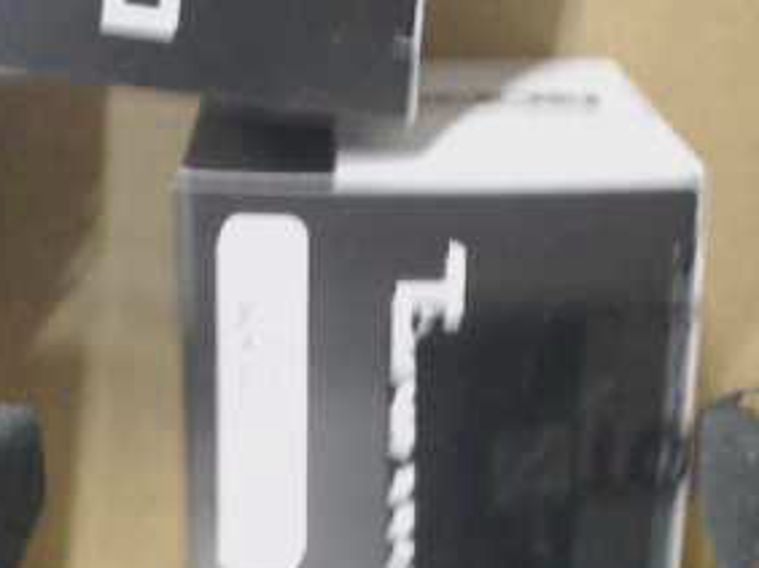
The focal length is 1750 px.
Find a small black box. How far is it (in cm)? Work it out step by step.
Position in the image: (442, 418)
Edges: (184, 403), (693, 403)
Size in pixels = 693 − 184 = 509 px
Real size ≈ 4.7 cm
Distance from the camera = focal length × real size / size in pixels = 1750 × 4.7 / 509 = 16.2 cm
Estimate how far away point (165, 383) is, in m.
0.215
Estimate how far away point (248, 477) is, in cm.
16.5
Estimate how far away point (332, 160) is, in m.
0.157
